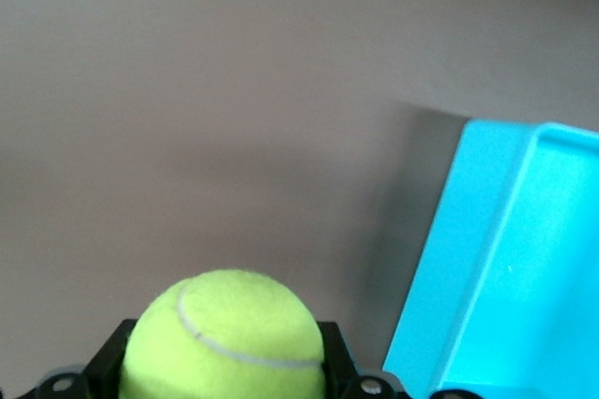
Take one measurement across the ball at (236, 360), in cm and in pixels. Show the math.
True span ≈ 6.0 cm
Edge pixels: (123, 360), (324, 360)
Span in the image = 324 - 123 = 201 px
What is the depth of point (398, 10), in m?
0.402
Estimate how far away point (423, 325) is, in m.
0.442
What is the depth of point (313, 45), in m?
0.397
